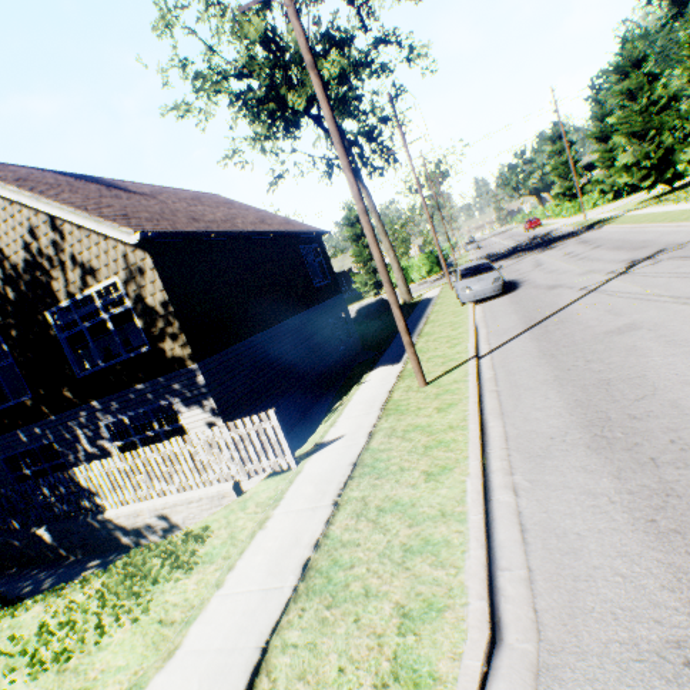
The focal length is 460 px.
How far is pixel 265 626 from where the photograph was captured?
4.48 m

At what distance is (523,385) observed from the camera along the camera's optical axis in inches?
356

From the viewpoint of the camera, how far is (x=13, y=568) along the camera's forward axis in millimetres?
11803

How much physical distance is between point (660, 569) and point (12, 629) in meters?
8.73

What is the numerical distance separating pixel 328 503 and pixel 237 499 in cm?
278

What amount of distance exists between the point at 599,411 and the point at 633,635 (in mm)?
4102

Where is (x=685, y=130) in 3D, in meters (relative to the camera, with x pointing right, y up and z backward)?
(39.46, 24.74, -58.63)

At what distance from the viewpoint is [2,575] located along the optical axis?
459 inches

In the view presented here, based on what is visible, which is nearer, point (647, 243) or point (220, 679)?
point (220, 679)

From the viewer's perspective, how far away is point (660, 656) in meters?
3.08

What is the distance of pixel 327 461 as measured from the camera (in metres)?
8.45

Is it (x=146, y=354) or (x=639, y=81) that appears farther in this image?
(x=639, y=81)

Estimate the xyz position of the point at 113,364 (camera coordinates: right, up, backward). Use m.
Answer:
(-6.57, -0.57, -12.44)

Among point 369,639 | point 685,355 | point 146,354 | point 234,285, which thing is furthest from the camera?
point 234,285

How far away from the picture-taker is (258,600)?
4945 millimetres

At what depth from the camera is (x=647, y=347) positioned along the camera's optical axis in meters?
8.70

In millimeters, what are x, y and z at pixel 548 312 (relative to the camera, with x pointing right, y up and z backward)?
(6025, 890, -14269)

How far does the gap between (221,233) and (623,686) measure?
13935 mm

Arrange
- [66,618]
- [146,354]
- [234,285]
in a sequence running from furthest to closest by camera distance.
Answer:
[234,285], [146,354], [66,618]

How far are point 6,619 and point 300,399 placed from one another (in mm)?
10814

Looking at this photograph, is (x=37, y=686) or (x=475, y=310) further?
(x=475, y=310)

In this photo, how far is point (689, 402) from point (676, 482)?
196 centimetres

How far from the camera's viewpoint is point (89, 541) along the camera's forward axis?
1075 cm
